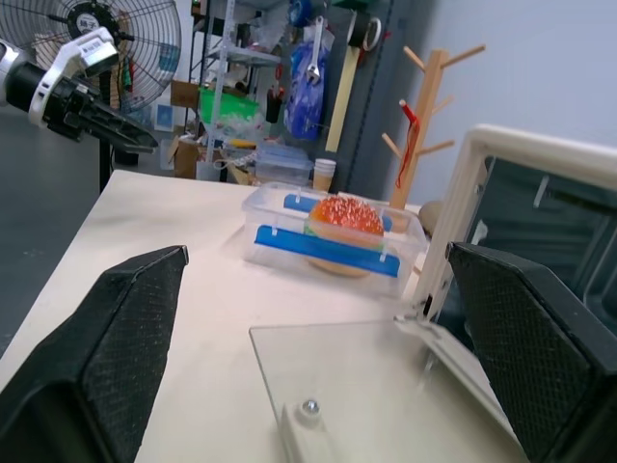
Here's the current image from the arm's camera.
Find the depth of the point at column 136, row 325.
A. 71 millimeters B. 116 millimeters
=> A
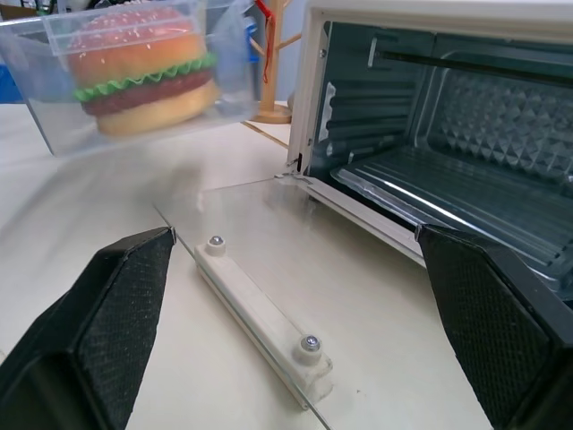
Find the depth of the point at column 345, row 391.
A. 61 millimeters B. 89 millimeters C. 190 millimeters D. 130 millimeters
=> C
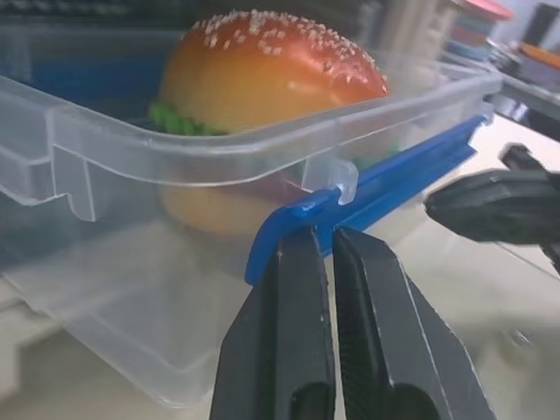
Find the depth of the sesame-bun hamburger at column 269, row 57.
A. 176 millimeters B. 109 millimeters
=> A
